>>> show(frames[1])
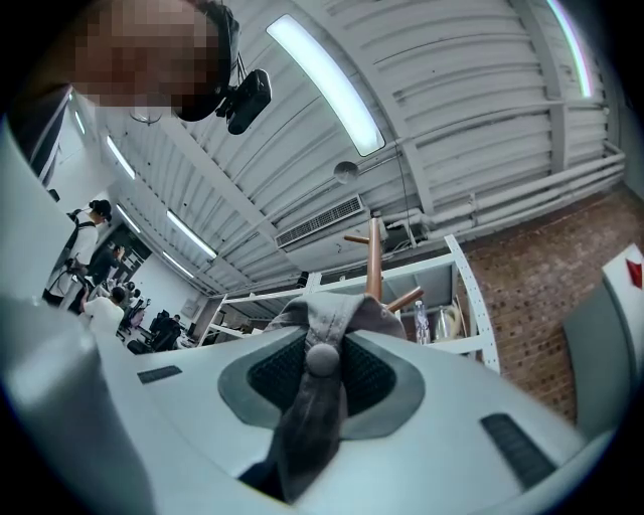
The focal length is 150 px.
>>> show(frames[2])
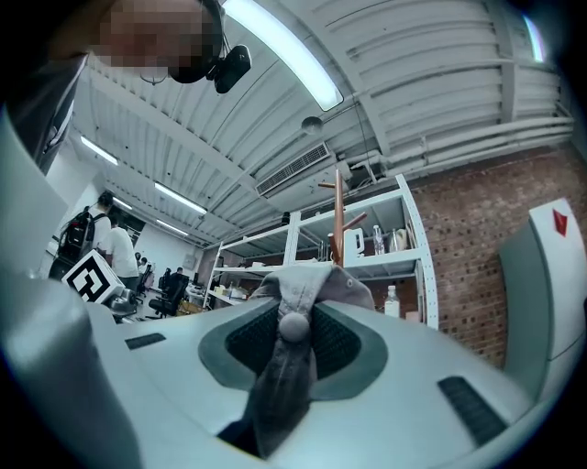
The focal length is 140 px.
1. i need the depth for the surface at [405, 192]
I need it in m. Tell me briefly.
Looks like 0.74 metres.
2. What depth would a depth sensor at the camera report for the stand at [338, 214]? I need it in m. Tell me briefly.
Maybe 0.48 metres.
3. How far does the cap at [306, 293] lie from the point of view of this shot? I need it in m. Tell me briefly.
Estimated at 0.09 metres.
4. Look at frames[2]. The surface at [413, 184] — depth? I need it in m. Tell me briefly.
1.30 metres, roughly.
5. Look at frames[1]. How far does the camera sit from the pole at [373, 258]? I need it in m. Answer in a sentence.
That's 0.35 metres.
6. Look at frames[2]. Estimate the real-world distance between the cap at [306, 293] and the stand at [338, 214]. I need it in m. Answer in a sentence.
I'd say 0.43 metres.
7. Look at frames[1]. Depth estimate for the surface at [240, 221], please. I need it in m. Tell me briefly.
Estimated at 2.28 metres.
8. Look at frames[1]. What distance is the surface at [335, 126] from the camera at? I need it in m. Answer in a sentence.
The surface at [335, 126] sits about 1.13 metres away.
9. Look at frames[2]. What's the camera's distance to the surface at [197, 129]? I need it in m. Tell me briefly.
Approximately 1.44 metres.
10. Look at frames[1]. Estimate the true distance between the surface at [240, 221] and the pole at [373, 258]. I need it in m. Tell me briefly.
Roughly 2.50 metres.
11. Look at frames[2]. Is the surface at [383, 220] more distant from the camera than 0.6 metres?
Yes
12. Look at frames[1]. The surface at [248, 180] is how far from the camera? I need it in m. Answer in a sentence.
That's 1.71 metres.
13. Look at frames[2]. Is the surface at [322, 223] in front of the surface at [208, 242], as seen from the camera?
Yes
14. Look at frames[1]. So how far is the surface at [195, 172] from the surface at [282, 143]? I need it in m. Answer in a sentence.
That's roughly 1.57 metres.
